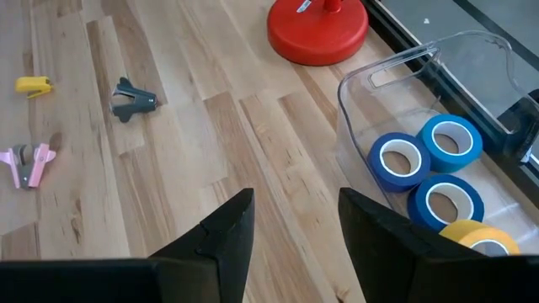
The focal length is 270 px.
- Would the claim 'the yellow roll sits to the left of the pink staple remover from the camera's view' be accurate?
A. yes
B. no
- B. no
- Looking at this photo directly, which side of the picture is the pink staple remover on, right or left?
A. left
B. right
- A. left
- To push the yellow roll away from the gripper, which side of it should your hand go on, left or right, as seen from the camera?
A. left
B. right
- A. left
